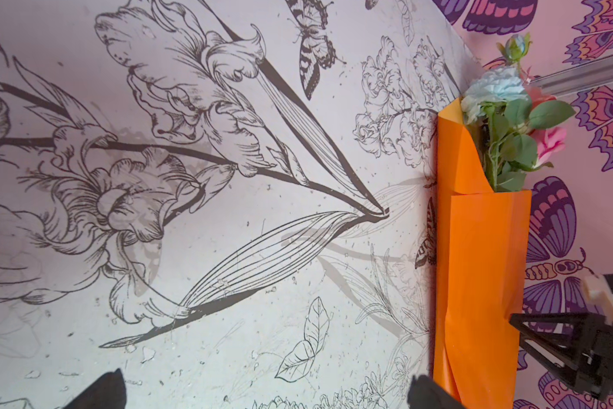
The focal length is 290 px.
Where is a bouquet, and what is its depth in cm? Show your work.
Pixel: (513, 117)
Edge pixels: (487, 71), (543, 166)
Span in the image = √((543 - 487)² + (166 - 71)²) = 110 px
Actual span ≈ 15.1 cm
Distance = focal length × actual span / span in the image = 290 × 15.1 / 110 = 39.8 cm
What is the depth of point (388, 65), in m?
0.32
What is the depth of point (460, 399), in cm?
36.1
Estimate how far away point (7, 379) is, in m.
0.12
